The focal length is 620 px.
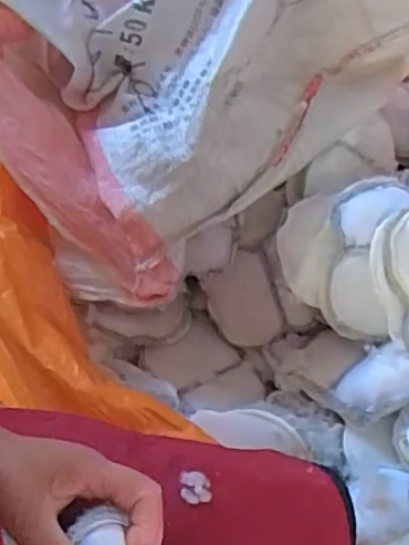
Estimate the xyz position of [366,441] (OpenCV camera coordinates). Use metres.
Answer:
(0.190, 0.201, 0.696)

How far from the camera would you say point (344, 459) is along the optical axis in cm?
66.9

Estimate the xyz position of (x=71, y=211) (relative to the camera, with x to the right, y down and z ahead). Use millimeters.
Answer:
(-145, -62, 703)

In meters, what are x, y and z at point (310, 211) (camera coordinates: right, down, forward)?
(0.123, -0.066, 0.718)

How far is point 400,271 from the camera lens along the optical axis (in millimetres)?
650

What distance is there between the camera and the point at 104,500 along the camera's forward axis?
35.6 centimetres

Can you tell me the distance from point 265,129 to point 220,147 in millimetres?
90

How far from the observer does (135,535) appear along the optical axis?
0.35 meters

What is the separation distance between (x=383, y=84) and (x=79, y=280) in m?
0.46

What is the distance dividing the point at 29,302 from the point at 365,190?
38.9 centimetres

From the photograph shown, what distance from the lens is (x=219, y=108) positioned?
657 millimetres

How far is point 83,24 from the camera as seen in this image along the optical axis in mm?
731

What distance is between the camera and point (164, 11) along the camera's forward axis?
0.71 m

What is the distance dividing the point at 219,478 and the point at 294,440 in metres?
0.17

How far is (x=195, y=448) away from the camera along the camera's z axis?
0.55m

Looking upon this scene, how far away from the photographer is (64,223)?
710 mm
